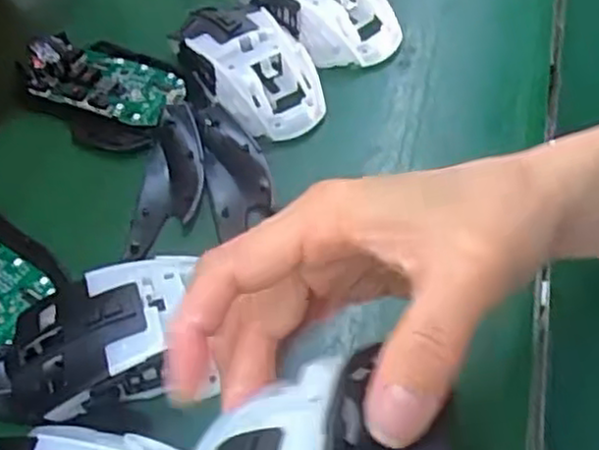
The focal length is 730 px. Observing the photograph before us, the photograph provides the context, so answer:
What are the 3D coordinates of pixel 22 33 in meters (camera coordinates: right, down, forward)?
(-0.203, -0.139, 0.539)

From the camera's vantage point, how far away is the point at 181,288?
32.3 centimetres

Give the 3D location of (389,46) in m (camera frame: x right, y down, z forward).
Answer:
(0.054, -0.106, 0.441)

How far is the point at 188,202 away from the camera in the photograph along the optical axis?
38.1 cm

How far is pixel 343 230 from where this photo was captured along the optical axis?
22.6 cm

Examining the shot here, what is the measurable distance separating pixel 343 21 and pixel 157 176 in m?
0.14

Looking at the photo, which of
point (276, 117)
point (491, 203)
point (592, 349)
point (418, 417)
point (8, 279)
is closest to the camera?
point (418, 417)

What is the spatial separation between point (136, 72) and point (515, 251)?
295 mm

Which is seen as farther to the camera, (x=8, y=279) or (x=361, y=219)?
(x=8, y=279)

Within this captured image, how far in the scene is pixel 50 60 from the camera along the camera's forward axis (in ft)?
1.41

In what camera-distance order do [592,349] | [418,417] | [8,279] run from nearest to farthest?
1. [418,417]
2. [592,349]
3. [8,279]

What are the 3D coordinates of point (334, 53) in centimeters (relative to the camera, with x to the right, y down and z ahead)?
(2.1, -10.2, 44.1)

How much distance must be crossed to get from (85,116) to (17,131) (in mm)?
46

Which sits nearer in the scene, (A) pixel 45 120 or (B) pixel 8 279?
(B) pixel 8 279

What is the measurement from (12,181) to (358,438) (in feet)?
0.93

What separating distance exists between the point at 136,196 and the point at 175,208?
0.076 feet

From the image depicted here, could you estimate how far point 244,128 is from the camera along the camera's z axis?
40.4cm

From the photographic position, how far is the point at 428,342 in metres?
0.19

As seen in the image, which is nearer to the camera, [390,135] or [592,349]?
[592,349]

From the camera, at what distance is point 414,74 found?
1.426 ft

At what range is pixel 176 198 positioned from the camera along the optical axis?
0.38m

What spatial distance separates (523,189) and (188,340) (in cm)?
11.3

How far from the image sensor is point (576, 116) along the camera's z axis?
0.58 meters
